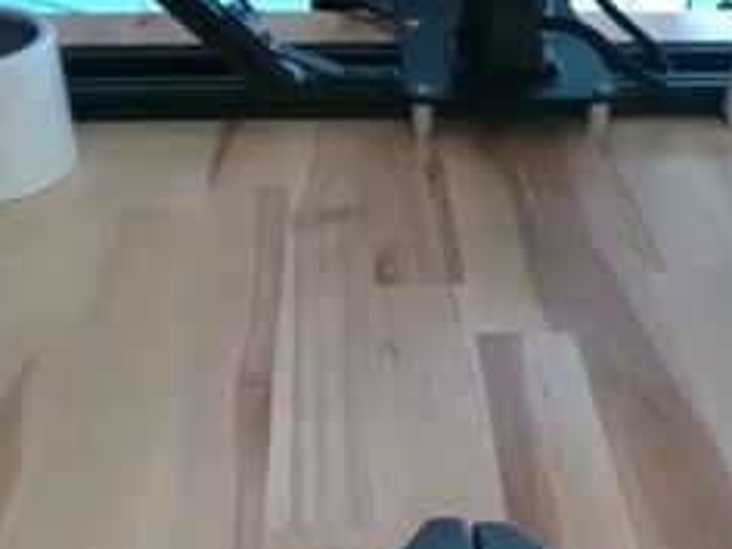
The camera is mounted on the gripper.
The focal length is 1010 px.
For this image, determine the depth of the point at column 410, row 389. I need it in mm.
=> Roughly 414mm.
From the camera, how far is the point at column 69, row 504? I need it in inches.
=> Roughly 14.1in.
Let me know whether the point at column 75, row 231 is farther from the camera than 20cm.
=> Yep.
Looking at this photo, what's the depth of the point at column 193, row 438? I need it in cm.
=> Roughly 38.9cm.
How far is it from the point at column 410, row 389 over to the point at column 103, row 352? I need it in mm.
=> Roughly 134mm.
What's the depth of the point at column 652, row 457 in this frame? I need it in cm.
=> Roughly 37.9cm.
